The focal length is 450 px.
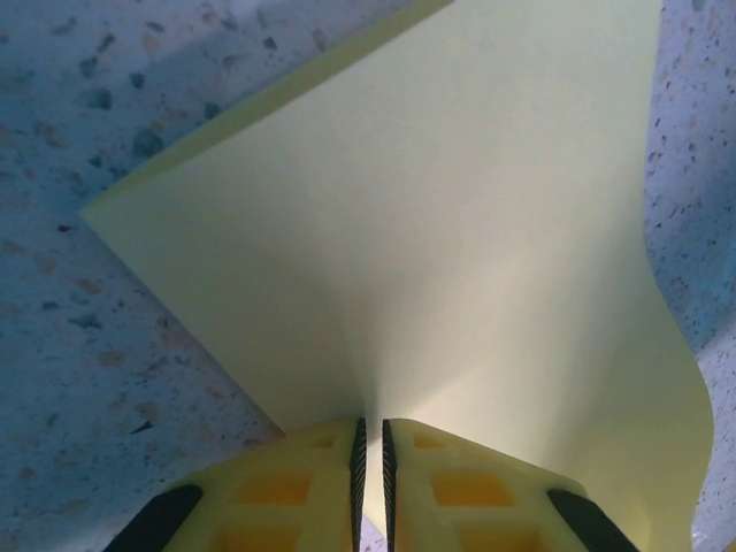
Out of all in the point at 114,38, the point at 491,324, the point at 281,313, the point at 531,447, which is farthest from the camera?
the point at 531,447

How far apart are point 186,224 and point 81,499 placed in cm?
4.9

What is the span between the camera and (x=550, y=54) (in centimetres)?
7.8

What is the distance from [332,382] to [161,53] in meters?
0.059

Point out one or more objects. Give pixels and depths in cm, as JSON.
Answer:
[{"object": "paper", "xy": [460, 230], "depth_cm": 8.4}]

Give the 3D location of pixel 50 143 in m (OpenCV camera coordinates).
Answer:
(-0.038, -0.016, 0.053)

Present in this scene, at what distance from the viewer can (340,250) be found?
73mm

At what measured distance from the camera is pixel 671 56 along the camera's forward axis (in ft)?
0.313

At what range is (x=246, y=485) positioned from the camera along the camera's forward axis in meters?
0.065

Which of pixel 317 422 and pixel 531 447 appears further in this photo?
pixel 531 447

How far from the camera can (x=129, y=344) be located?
66 millimetres

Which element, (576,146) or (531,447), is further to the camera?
(531,447)

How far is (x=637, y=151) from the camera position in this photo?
101mm

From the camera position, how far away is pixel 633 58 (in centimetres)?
8.9

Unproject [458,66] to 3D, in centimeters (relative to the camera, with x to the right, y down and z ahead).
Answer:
(1.4, -3.3, 7.1)

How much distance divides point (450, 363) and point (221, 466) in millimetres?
50

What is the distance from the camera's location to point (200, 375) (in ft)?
0.239
